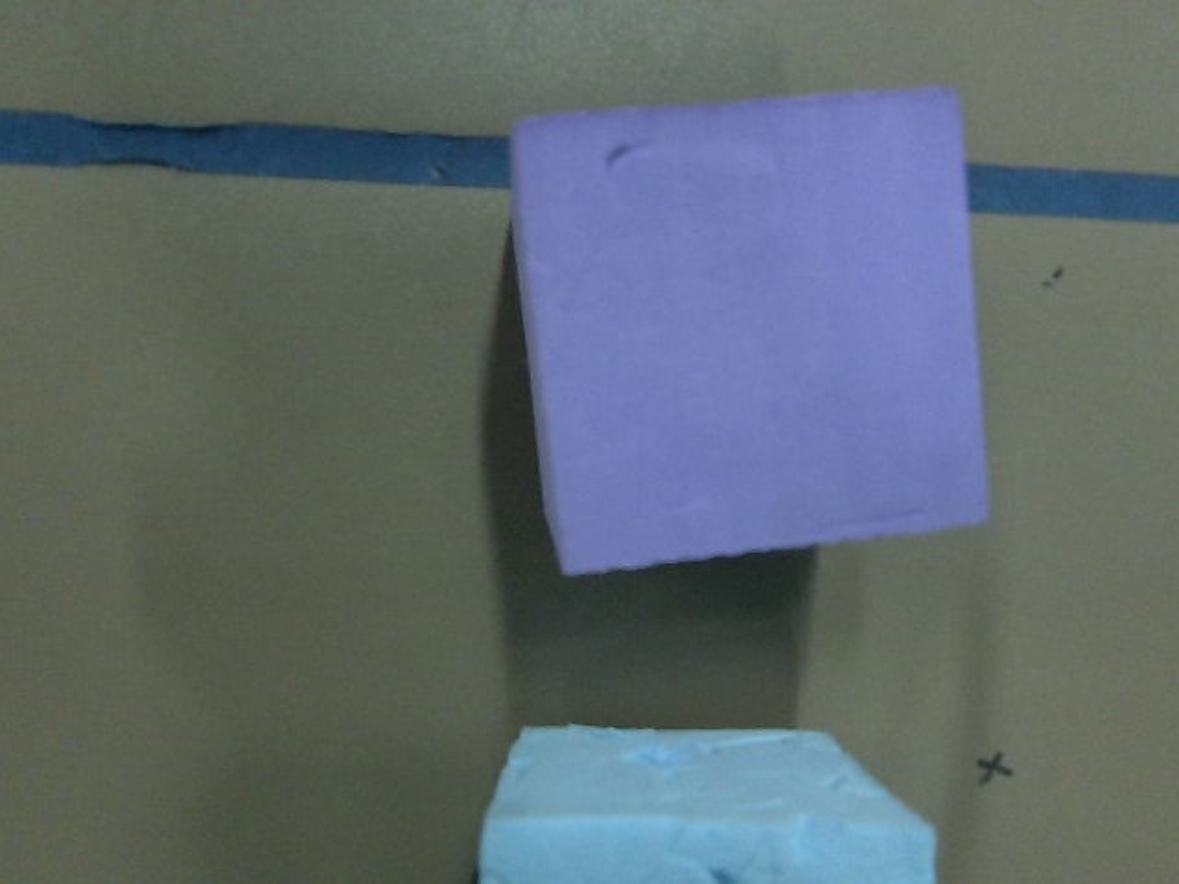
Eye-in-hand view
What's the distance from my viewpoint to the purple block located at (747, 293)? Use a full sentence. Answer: The purple block located at (747, 293) sits 4.4 inches from the camera.
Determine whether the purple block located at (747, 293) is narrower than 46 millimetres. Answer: no
